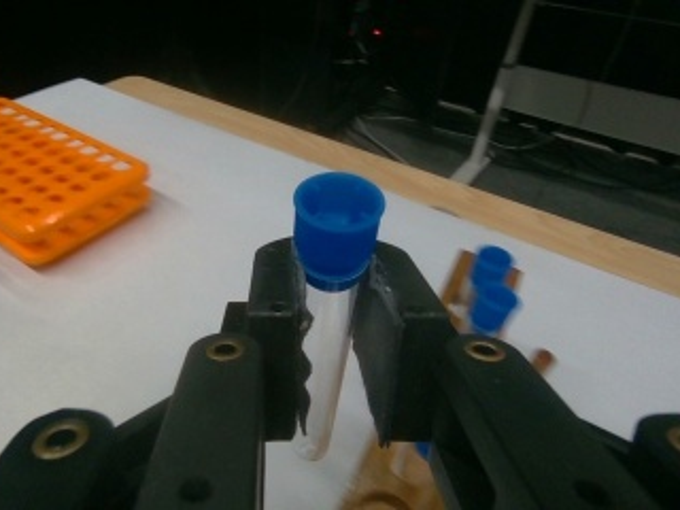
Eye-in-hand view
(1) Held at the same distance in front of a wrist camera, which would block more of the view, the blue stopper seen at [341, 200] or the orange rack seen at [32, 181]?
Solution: the orange rack
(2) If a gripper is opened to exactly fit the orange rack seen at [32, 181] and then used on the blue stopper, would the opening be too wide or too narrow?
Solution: too wide
